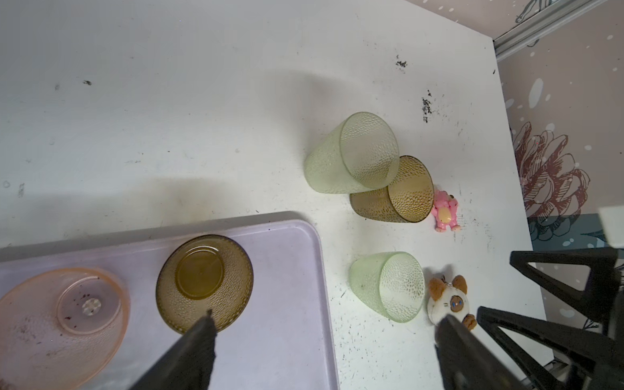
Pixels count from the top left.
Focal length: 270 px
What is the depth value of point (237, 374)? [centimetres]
30.5 cm
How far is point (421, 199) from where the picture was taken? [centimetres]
34.7 cm
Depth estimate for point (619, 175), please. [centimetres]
49.3 cm
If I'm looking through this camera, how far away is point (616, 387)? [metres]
0.153 m
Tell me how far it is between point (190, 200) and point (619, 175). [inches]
29.8 in
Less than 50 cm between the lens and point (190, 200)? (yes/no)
yes
